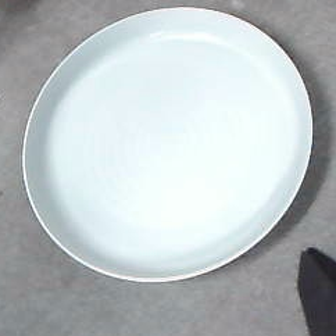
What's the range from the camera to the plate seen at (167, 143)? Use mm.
402
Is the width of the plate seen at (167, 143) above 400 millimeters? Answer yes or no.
No
